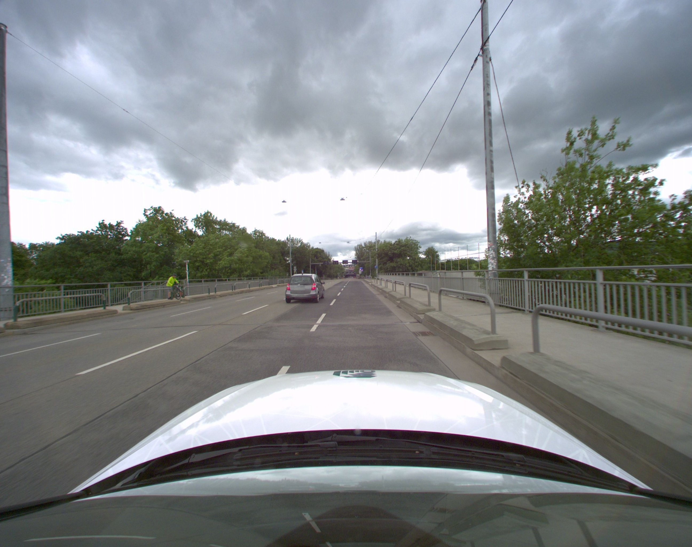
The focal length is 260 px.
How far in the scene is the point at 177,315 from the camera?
10591 millimetres

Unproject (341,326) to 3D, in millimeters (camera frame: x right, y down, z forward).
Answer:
(-267, 1561, 7462)

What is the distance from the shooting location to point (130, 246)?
1449 inches

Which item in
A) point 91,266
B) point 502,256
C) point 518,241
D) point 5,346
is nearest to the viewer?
point 5,346

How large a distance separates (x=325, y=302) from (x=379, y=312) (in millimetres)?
4486

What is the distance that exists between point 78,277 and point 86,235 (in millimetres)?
5999

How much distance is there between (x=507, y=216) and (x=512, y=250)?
144 cm

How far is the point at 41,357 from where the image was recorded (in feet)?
17.1

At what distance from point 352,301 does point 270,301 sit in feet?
15.7

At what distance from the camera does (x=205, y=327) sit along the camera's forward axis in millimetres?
7659

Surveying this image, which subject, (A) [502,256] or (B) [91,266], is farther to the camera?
(B) [91,266]

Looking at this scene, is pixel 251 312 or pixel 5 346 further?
pixel 251 312

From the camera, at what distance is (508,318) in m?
6.99

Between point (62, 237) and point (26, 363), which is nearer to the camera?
point (26, 363)

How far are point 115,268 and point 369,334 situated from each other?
168 ft

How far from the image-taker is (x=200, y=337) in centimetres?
632

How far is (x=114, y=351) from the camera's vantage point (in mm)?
5430

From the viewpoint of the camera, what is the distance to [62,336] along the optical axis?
291 inches

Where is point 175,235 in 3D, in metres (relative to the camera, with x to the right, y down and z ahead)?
(-28.45, -5.77, 42.03)

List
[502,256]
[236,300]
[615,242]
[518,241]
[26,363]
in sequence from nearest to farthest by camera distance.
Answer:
[26,363] < [615,242] < [518,241] < [502,256] < [236,300]

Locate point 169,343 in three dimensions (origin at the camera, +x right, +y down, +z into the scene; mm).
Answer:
(-4125, 1596, 5890)

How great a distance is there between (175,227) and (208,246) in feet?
44.7

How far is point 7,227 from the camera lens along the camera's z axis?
10529 millimetres
